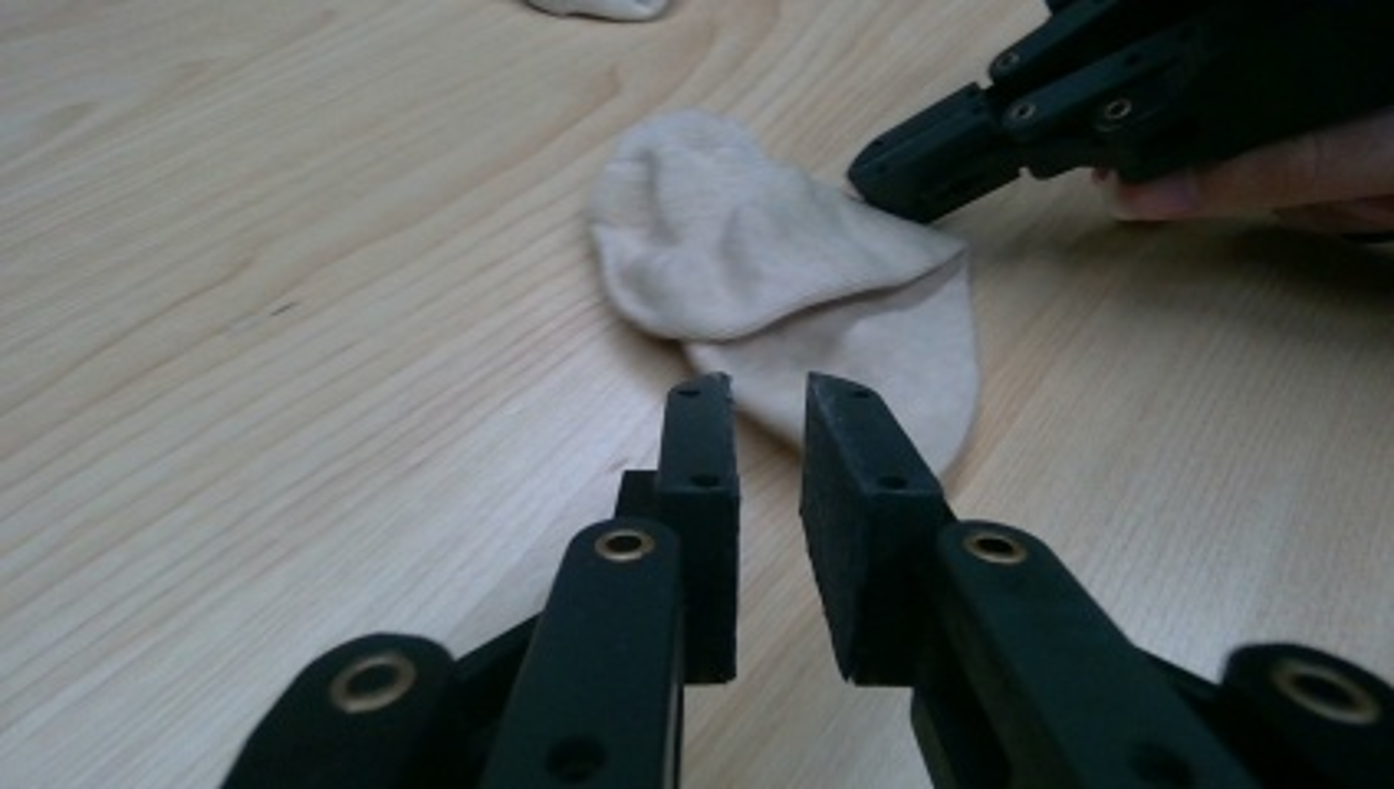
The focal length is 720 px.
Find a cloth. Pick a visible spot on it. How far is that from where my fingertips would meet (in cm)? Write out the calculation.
Where the fingertips would meet: at (758, 442), depth ≈ 11.4 cm
Cloth: at (757, 267), depth ≈ 17.4 cm
Forward = object depth - fingertip depth = 17.4 - 11.4 = 6.0 cm
Right of the fingertips ≈ 0.5 cm
Down from the fingertips ≈ -3.8 cm
Total distance = √(forward² + right² + down²) = √(6.0² + 0.5² + (-3.8)²) = 7.1 cm
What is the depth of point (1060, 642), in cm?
5.7
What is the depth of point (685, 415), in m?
0.09
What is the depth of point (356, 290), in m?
0.19
